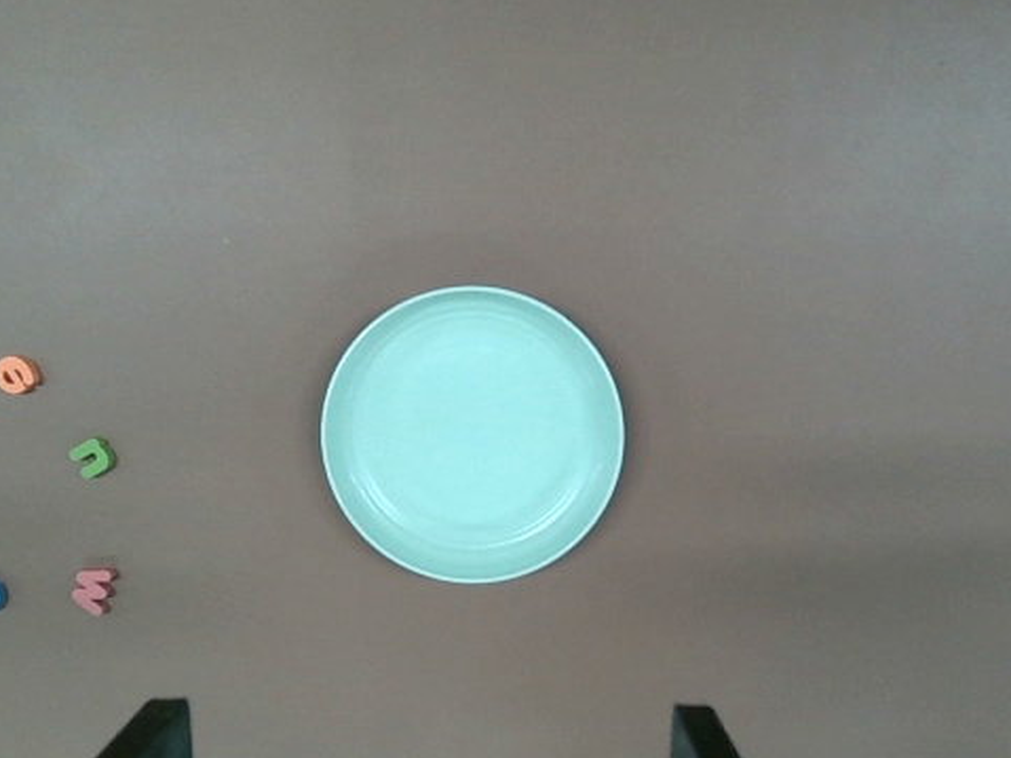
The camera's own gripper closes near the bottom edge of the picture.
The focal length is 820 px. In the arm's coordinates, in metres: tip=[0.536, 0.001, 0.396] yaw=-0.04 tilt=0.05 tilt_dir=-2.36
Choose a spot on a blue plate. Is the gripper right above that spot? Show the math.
Blue plate: at (471, 406)
Spot straight below the gripper: (491, 424)
Offset right in the picture ~ -0.014 m
Offset up in the picture ~ 0.013 m
Picture right, in the arm's axes = (cos(yaw), sin(yaw)) = (cos(-0.04), sin(-0.04)) = (0.999, -0.040)
Picture up, in the arm's axes = (-sin(yaw), cos(yaw)) = (0.040, 0.999)
Move = offset right * picture right + offset up * picture up = -0.014 * (0.999, -0.040) + 0.013 * (0.040, 0.999) = (-0.013, 0.014) m
New position = tip + move = (0.536, 0.001) + (-0.013, 0.014) = (0.523, 0.015) m
Distance to move = sqrt((-0.013)**2 + 0.014**2) = 0.019 m
Lined up (within 0.02 m)? 0.019 < 0.02, so yes
